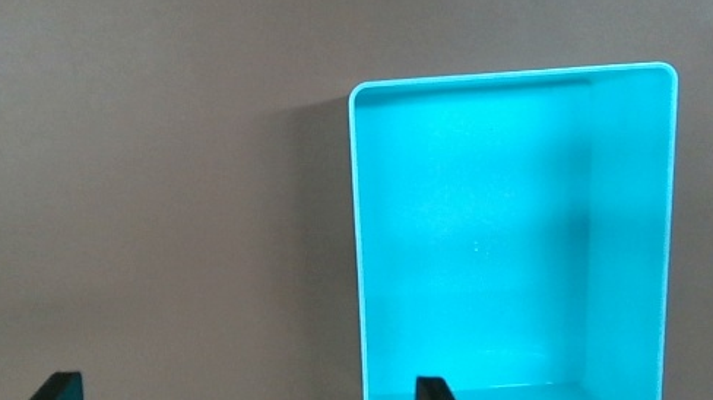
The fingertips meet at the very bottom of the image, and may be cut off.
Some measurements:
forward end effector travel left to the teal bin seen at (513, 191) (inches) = 14.2
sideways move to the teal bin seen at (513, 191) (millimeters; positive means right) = +220
